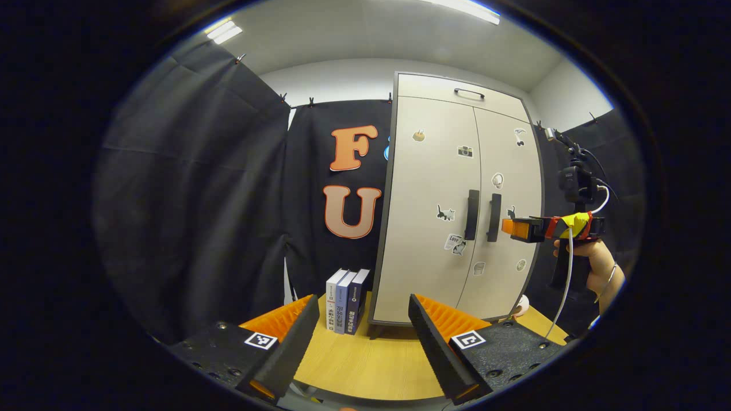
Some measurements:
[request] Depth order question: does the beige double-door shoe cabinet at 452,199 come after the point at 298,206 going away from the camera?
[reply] no
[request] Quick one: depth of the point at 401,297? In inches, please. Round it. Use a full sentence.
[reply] The point at 401,297 appears at a camera distance of 19in.
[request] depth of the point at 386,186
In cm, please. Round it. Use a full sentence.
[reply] The point at 386,186 has a depth from the camera of 49cm.
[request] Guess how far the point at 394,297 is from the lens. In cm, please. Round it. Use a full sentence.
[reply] The distance between the lens and the point at 394,297 is 48cm.
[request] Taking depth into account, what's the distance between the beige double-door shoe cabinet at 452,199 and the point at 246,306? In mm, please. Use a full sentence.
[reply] The 3D distance between the beige double-door shoe cabinet at 452,199 and the point at 246,306 comes to 1051mm.
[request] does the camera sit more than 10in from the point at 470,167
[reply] yes
